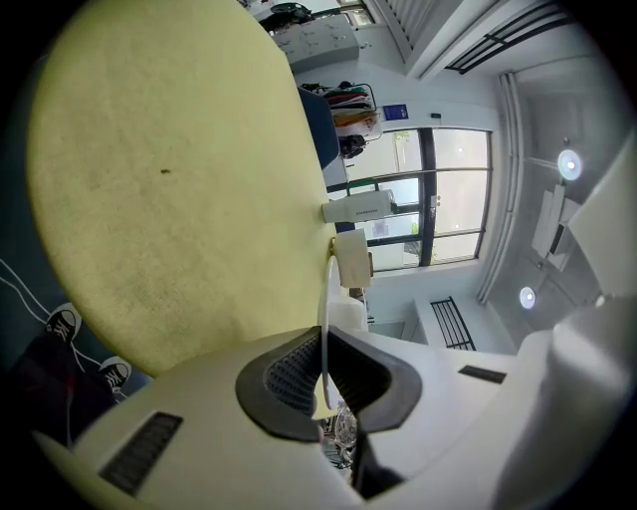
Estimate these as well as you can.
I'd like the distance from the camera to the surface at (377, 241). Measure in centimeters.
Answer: From the lens, the surface at (377, 241) is about 385.1 cm away.
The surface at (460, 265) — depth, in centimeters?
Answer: The distance from the camera to the surface at (460, 265) is 348.5 cm.
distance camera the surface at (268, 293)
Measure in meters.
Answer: The estimated depth of the surface at (268, 293) from the camera is 0.185 m.
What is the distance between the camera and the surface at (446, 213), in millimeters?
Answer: The range from the camera to the surface at (446, 213) is 3105 mm.
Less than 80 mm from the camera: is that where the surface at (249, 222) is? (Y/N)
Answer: N
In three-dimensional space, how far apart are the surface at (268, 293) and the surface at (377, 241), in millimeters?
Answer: Straight-line distance, the surface at (268, 293) to the surface at (377, 241): 4014 mm.
